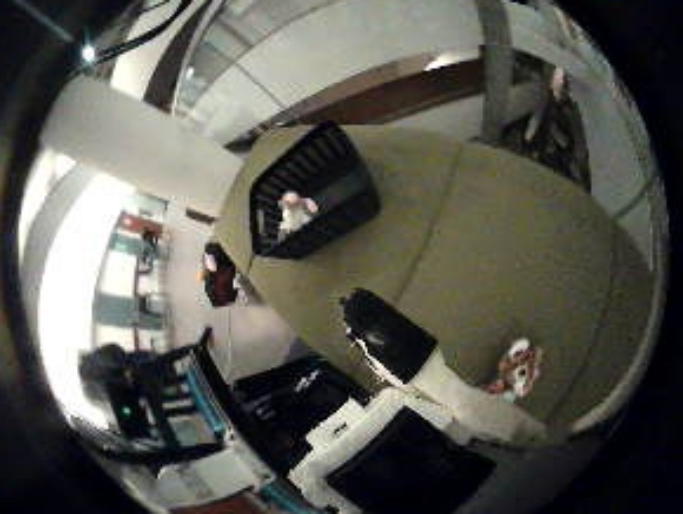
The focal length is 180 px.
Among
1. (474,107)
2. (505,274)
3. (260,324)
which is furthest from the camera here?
(474,107)

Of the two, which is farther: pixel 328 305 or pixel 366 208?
pixel 328 305

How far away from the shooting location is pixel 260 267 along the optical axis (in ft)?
2.194

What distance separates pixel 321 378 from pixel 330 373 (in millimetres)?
51

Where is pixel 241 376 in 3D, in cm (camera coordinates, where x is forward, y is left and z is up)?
(129.8, 90.6, -109.0)

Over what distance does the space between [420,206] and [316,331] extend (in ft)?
1.464

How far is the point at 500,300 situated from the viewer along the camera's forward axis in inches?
11.46

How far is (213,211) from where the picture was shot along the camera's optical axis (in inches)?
44.48

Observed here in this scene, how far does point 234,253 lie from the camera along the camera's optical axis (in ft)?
2.601

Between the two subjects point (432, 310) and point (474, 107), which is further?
point (474, 107)

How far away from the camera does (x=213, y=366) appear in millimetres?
352

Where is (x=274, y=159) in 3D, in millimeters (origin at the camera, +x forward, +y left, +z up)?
(783, 339, 487)

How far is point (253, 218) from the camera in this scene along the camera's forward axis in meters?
0.517

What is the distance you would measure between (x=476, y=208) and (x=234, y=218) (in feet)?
3.411

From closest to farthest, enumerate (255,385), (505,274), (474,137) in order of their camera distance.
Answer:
(505,274) → (255,385) → (474,137)

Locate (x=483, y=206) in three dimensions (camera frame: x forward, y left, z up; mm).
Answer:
(338, -338, 117)

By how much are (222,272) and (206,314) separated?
49.96 inches

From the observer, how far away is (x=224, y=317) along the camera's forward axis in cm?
156.5

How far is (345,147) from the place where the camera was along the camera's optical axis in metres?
0.515

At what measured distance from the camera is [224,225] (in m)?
0.906

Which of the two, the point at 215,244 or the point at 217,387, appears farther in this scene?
the point at 215,244

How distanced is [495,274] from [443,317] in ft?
0.487

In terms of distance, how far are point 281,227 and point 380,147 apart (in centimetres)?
40.4
